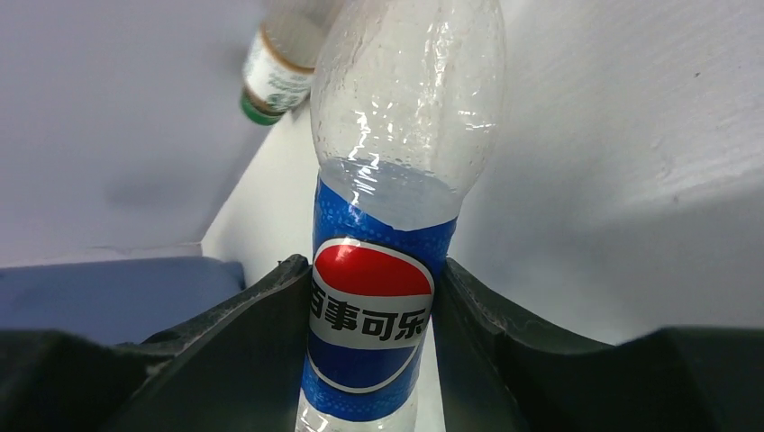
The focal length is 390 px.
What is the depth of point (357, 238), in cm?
11.1
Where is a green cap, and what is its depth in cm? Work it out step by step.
Pixel: (263, 119)
Edges: (240, 102), (277, 122)
Size in the image = sqrt((277 - 240)^2 + (122 - 102)^2) = 42 px
True size: about 3.3 cm
Depth = focal length * true size / size in the image = 390 * 3.3 / 42 = 30.6 cm
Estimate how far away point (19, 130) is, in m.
0.323
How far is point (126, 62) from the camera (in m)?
0.282
